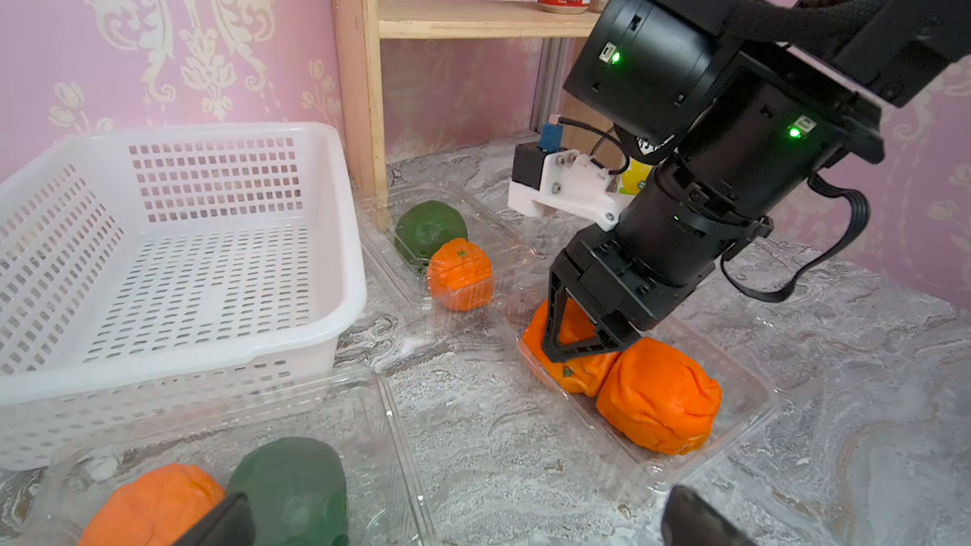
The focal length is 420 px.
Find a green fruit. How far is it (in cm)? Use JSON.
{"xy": [429, 224], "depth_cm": 41.7}
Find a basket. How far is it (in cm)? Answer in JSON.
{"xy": [164, 250], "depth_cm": 45.1}
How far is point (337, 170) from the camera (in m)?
0.390
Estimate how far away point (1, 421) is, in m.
0.213
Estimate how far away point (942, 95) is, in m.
0.469
